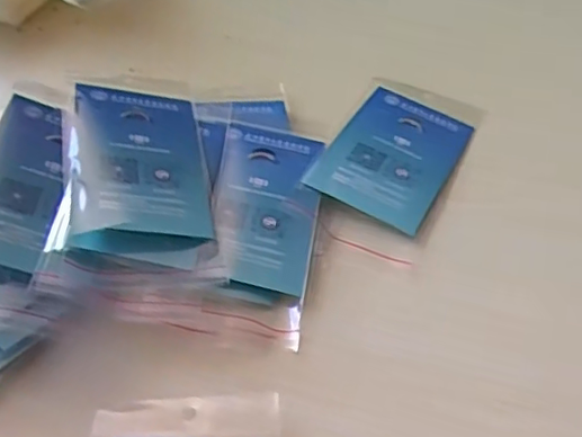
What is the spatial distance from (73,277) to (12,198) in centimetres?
6.2

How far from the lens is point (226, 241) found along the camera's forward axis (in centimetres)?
39.7

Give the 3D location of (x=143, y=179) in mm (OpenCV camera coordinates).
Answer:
(-89, -24, 402)

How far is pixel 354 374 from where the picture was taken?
356 millimetres

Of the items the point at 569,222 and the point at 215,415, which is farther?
the point at 569,222

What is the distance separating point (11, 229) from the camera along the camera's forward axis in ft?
1.22

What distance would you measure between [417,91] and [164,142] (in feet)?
0.71

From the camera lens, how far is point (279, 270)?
394 mm

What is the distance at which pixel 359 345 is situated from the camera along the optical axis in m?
0.37

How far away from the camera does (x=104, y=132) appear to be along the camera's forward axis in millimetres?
419

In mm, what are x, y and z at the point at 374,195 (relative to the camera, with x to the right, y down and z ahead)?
(54, -15, 441)

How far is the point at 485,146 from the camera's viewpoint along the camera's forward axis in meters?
0.50

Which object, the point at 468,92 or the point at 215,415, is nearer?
the point at 215,415

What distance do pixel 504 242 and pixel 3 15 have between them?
465 mm

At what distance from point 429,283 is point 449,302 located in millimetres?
17

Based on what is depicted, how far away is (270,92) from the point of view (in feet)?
1.73

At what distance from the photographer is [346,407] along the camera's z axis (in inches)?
13.43

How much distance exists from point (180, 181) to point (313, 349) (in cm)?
13.4

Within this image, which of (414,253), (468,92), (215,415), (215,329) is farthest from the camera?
(468,92)

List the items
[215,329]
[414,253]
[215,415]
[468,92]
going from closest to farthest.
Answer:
[215,415], [215,329], [414,253], [468,92]

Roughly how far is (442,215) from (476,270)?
48 millimetres

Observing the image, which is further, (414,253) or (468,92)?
(468,92)

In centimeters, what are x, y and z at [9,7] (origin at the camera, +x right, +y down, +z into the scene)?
(-25.2, -18.9, 58.8)
